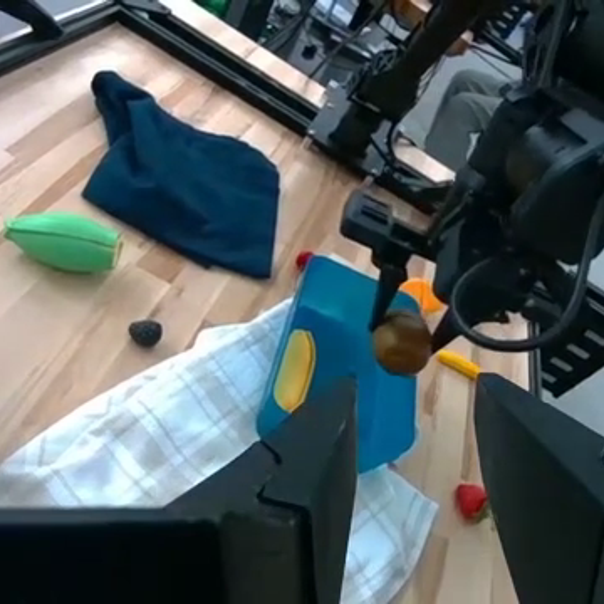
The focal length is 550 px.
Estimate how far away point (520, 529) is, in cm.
8.3
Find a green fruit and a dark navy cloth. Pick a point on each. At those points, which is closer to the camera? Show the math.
Green fruit: pixel (67, 242), depth ≈ 46.4 cm
Dark navy cloth: pixel (183, 182), depth ≈ 60.4 cm
Depths: 46.4 < 60.4
Closer to the camera: green fruit
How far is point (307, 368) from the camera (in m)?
0.49
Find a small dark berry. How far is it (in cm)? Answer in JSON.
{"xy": [146, 329], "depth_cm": 47.5}
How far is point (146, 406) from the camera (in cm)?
41.1
